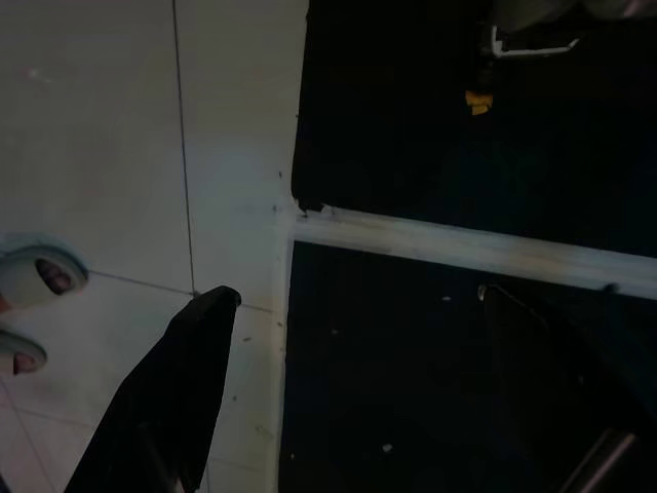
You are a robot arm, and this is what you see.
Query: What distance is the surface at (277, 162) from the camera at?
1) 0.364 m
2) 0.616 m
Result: 2
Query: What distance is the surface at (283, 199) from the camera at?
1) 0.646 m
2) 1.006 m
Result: 1
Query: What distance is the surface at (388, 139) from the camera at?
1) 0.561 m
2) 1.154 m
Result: 1
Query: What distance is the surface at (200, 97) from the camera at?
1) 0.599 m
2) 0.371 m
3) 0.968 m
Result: 1
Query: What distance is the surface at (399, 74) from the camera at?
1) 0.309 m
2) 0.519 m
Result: 2
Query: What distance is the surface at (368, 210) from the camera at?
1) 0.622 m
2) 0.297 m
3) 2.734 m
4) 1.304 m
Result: 1
